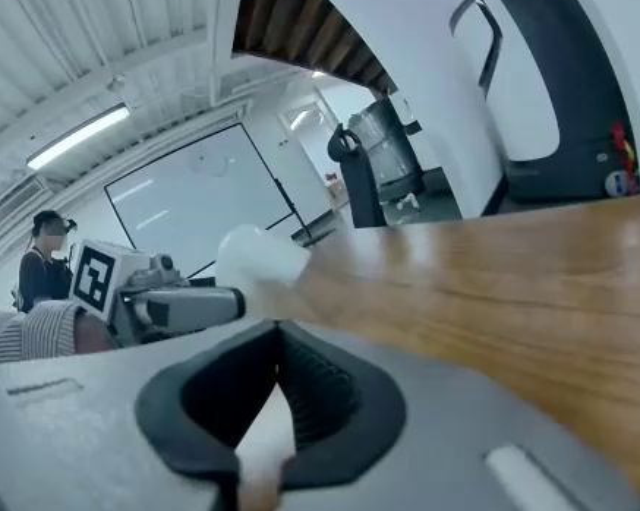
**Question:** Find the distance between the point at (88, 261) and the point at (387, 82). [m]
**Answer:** 3.56 m.

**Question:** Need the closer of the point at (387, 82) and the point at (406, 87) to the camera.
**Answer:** The point at (406, 87).

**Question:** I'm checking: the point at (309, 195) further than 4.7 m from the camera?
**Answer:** No.

